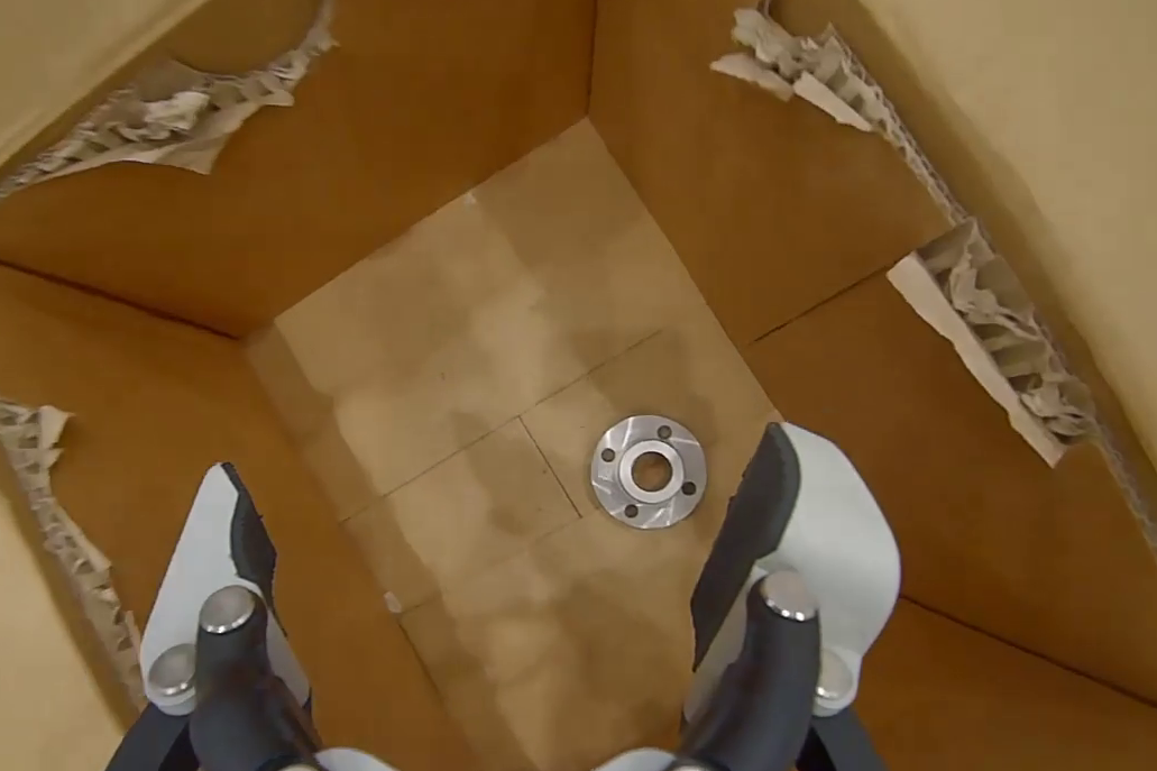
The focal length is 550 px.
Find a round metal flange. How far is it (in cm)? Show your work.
Location: (648, 436)
Endpoints: (590, 471), (705, 471)
Size in pixels = 705 − 590 = 115 px
Physical size ≈ 5.5 cm
Distance from the camera = focal length × physical size / size in pixels = 550 × 5.5 / 115 = 26.3 cm
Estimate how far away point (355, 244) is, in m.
0.26
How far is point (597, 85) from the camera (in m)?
0.24
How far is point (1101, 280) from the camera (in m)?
0.10
